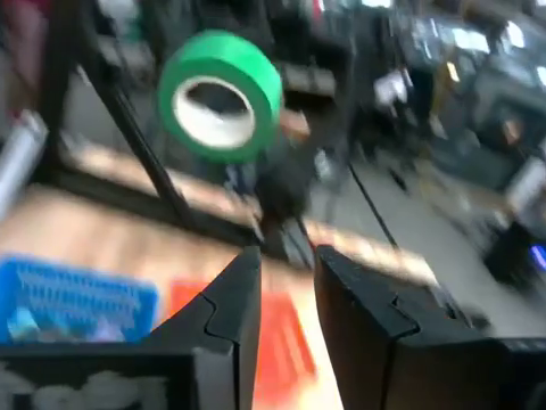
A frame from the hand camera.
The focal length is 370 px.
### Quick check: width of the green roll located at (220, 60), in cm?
approx. 6.5 cm

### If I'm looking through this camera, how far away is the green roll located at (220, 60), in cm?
approx. 17.5 cm

